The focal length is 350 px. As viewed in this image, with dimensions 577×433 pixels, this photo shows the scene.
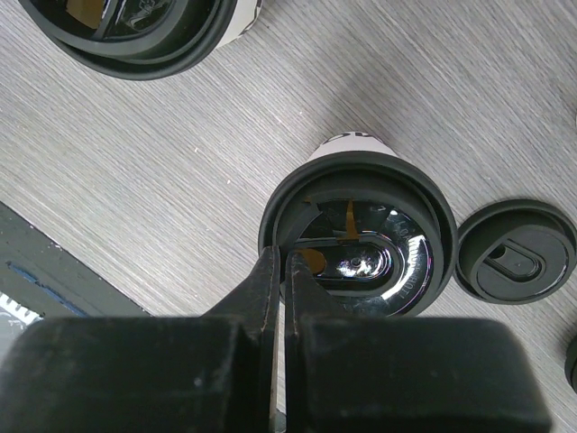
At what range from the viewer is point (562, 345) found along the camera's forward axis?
302 millimetres

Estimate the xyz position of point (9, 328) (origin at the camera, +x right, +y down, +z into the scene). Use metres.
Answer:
(-0.317, 0.127, 0.395)

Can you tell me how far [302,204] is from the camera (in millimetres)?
140

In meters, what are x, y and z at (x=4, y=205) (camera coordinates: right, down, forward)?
(-0.264, -0.010, 0.322)

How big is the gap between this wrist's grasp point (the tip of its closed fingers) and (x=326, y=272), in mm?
19

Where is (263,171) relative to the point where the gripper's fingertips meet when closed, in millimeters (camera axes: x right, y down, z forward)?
(-17, -52, 122)

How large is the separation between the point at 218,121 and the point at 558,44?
221 millimetres

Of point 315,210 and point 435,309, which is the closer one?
point 315,210

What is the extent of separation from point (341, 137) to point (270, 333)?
0.18 meters

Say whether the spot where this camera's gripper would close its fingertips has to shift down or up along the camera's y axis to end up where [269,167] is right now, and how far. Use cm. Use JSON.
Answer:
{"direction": "up", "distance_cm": 5.5}

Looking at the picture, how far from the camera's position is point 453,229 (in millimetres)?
146

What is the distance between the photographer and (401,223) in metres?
0.14

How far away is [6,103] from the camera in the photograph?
0.28 metres

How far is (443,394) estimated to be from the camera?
30 mm

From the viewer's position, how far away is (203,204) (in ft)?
0.96

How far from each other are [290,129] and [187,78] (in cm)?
8.1

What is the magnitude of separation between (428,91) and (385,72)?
0.03 meters

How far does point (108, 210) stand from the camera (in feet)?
1.01

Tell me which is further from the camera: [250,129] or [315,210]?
[250,129]

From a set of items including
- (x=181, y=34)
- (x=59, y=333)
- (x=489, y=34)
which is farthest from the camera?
(x=489, y=34)

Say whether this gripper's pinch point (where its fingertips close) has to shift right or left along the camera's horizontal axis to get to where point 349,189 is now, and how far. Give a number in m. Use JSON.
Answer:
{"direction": "right", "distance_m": 0.025}

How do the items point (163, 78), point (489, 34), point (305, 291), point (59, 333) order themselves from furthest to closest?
point (163, 78), point (489, 34), point (305, 291), point (59, 333)

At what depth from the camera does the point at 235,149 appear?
267 millimetres

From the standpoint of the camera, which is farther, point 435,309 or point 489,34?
point 435,309

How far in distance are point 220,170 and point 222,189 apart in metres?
0.02

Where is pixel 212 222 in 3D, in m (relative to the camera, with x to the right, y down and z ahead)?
(-0.065, 0.005, 0.298)

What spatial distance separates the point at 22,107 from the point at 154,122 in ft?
0.36
